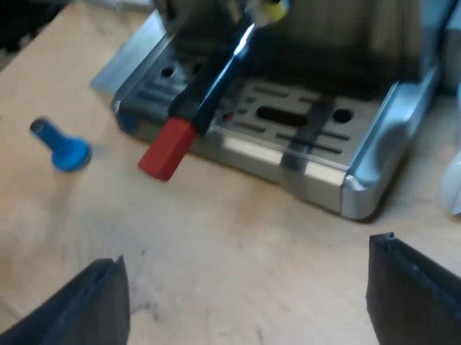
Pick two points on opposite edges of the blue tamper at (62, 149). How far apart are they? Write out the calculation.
Physical size ≈ 7.5 cm
Edges: (29, 130), (86, 163)
Size in the image = √((86 − 29)² + (163 − 130)²) = 66 px
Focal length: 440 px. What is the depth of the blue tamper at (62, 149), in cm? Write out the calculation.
Distance = focal length × physical size / size in the image = 440 × 7.5 / 66 = 50.0 cm
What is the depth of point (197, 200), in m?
0.473
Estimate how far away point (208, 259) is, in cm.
42.9
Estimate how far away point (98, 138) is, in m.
0.577
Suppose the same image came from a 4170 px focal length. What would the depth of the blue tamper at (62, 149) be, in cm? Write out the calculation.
Distance = focal length × physical size / size in the image = 4170 × 7.5 / 66 = 473.9 cm
